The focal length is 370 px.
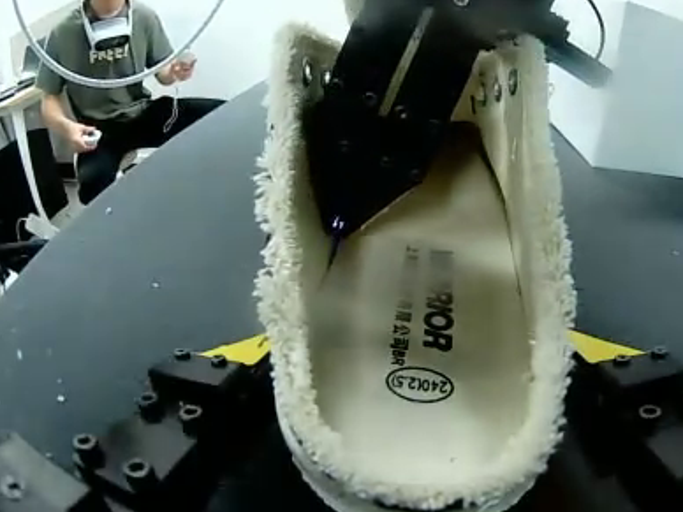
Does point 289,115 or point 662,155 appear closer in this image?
point 289,115

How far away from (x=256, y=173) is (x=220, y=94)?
1594 mm

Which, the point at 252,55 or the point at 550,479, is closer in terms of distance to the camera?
the point at 550,479

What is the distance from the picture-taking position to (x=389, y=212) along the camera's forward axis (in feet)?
0.47

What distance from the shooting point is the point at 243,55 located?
1.45 metres

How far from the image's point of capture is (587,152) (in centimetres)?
25.0

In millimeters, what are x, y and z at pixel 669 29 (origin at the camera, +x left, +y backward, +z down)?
(-235, -152, -165)

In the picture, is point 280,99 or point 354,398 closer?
point 354,398

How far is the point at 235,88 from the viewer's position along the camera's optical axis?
155.8 centimetres

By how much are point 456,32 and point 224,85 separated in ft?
5.67

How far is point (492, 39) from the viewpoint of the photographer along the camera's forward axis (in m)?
0.10

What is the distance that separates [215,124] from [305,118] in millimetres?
266

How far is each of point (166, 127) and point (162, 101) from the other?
0.338ft

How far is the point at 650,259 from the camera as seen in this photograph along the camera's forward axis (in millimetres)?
151

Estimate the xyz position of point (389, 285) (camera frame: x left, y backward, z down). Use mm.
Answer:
(-15, -115, 9)

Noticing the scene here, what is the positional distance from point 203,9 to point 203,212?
1.64 m

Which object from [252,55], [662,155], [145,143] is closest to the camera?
[662,155]

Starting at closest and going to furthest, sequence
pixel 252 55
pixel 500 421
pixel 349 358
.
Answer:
pixel 500 421 < pixel 349 358 < pixel 252 55

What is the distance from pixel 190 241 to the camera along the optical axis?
189mm

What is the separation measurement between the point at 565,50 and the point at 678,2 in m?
1.69

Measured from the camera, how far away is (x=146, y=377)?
12.3 centimetres

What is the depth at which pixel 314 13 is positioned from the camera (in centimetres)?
128.5

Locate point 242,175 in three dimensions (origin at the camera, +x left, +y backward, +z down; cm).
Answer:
(7.1, -24.8, -5.3)
